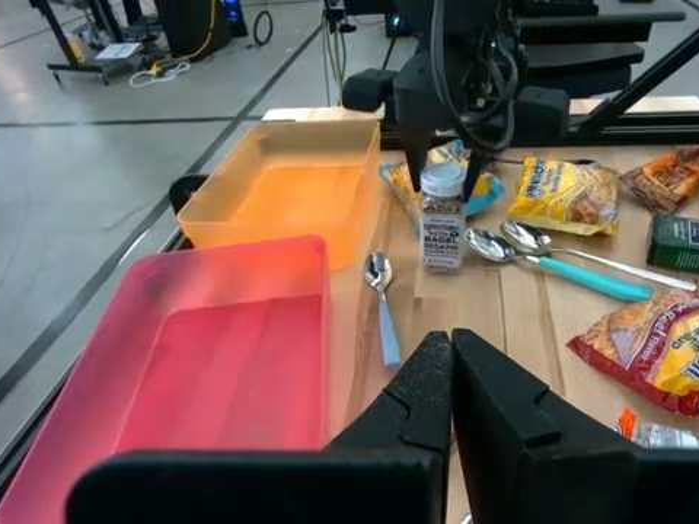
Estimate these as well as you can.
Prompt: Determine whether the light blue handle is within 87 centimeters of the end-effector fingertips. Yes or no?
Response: yes

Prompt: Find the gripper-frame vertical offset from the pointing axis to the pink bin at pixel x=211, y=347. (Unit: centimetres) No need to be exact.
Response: down by 17 centimeters

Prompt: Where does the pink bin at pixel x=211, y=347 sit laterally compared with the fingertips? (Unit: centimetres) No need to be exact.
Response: left by 19 centimeters

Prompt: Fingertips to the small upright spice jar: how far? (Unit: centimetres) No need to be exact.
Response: 35 centimeters

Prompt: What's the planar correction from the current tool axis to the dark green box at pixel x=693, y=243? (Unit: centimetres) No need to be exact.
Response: right by 27 centimeters, down by 8 centimeters

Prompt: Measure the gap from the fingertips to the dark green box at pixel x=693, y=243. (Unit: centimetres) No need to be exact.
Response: 45 centimeters

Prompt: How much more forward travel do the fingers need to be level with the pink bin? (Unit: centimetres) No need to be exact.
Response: 29 centimeters

